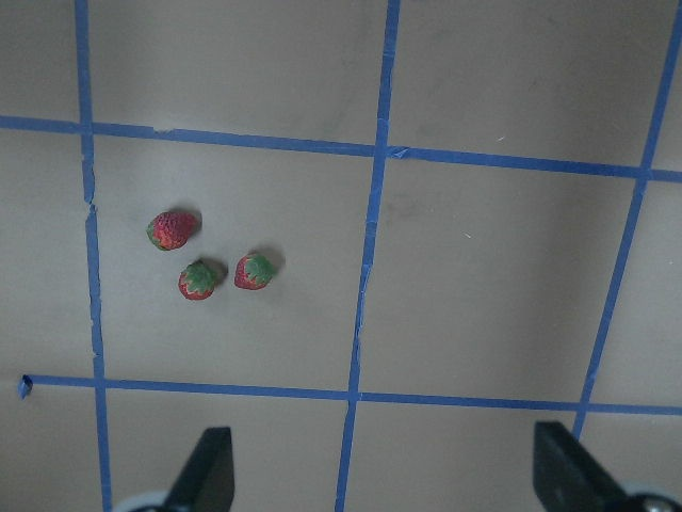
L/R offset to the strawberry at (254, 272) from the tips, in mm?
89 millimeters left, roughly.
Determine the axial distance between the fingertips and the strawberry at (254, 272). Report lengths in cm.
Estimated 25.7 centimeters.
